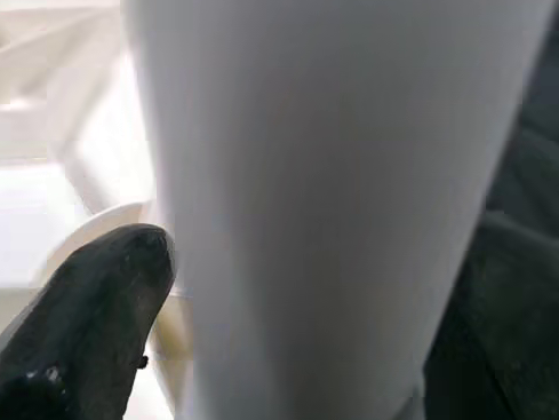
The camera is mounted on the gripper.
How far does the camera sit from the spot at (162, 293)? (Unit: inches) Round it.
3 inches.

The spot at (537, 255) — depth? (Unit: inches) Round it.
3 inches.

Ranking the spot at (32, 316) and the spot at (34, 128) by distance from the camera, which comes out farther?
The spot at (34, 128).

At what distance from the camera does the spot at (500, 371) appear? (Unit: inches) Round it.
3 inches.

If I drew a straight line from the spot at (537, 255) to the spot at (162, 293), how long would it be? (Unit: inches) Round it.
2 inches.

